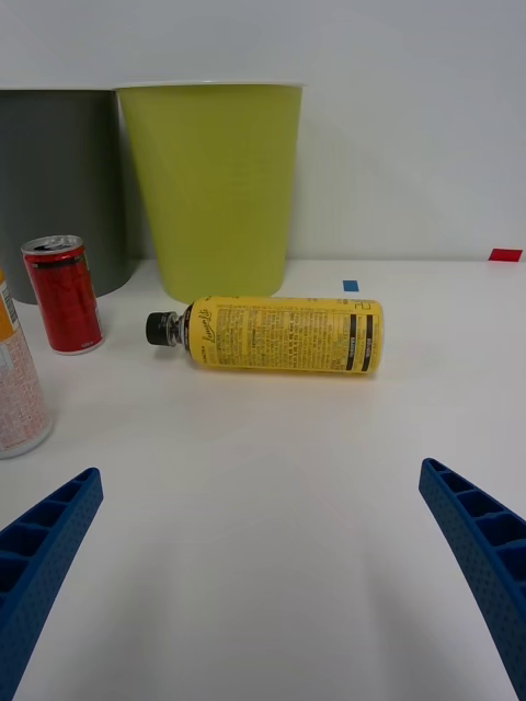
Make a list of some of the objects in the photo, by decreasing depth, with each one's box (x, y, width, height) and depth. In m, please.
dark gray trash bin: [0, 90, 129, 213], 0.447 m
yellow-green trash bin: [118, 82, 183, 220], 0.420 m
red soda can: [22, 235, 81, 120], 0.377 m
yellow bottle: [146, 297, 238, 77], 0.354 m

